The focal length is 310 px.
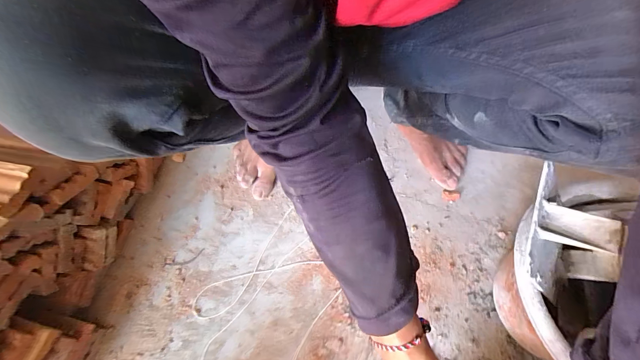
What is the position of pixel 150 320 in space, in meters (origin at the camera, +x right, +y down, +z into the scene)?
(-0.255, 0.211, 0.465)

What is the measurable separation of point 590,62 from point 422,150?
12.54 inches

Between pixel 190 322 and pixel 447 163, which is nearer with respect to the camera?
pixel 190 322

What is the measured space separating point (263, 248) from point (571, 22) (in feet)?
1.490

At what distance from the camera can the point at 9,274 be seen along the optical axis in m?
0.330

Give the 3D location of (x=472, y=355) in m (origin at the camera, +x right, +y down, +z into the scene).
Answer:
(0.217, 0.250, 0.439)

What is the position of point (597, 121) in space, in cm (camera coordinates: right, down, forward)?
(19.8, -4.2, 22.0)

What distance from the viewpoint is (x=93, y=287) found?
0.441 metres

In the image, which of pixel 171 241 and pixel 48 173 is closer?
pixel 48 173

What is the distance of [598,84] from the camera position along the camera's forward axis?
21.5 cm

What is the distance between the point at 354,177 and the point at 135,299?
42.0cm

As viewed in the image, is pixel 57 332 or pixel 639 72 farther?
pixel 57 332

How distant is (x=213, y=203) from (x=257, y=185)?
0.083m

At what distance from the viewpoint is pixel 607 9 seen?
21.5 cm

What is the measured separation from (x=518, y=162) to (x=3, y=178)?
809mm

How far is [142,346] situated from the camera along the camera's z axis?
45.0 centimetres

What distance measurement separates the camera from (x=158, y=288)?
0.477 m

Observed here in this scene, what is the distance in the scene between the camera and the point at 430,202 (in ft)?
1.726

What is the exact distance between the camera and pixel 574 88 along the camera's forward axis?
0.737 feet

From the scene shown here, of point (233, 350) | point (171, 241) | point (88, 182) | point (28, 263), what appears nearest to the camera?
point (28, 263)

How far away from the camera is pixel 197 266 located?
1.601 ft

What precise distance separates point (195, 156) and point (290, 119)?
37.0 cm

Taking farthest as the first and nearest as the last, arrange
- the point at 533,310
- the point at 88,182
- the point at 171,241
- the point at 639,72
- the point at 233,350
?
the point at 171,241 → the point at 233,350 → the point at 88,182 → the point at 533,310 → the point at 639,72
